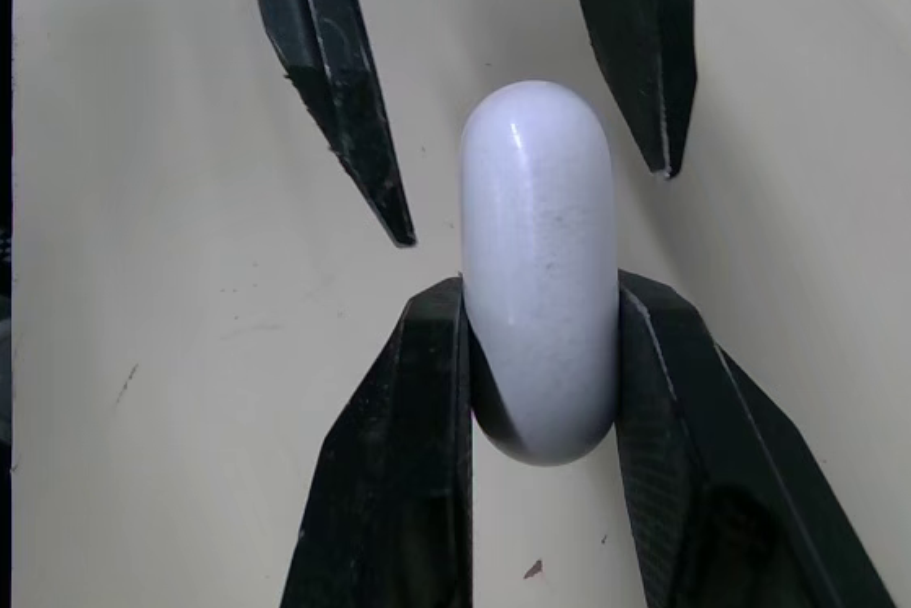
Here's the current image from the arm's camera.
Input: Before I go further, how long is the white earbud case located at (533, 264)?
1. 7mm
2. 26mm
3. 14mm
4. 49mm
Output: 4
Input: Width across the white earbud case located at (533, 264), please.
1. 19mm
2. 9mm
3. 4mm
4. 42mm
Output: 1
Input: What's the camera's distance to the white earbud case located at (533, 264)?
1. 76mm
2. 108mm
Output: 1
